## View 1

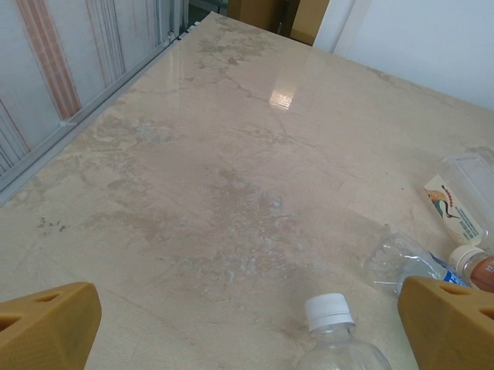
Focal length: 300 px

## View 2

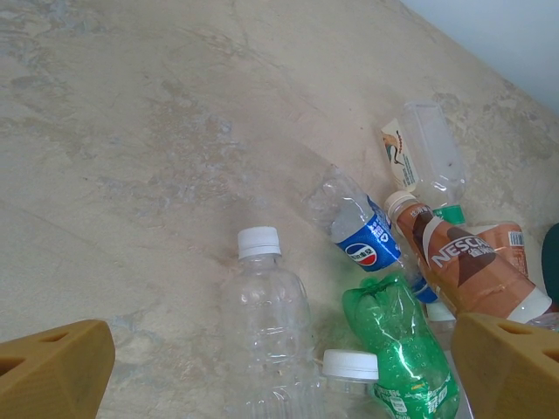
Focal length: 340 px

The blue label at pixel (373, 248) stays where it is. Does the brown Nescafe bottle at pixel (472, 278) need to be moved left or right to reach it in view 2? left
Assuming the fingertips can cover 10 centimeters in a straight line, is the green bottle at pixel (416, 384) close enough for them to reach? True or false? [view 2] False
